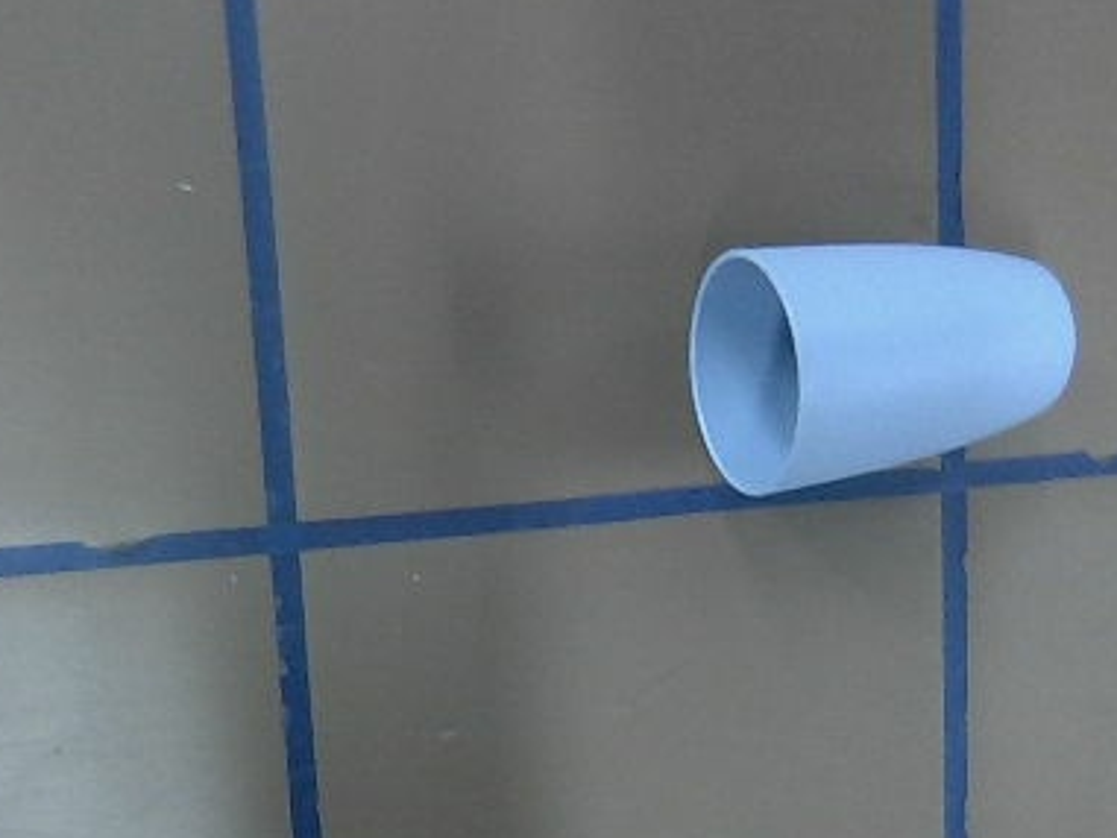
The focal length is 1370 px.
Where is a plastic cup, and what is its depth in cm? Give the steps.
Pixel: (839, 358)
Edges: (693, 372), (1071, 363)
Apparent size = √((1071 − 693)² + (372 − 363)²) = 378 px
Real size ≈ 12.0 cm
Distance from the camera = focal length × real size / apparent size = 1370 × 12.0 / 378 = 43.5 cm
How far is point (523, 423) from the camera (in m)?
0.47
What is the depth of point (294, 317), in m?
0.45
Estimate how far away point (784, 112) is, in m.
0.47
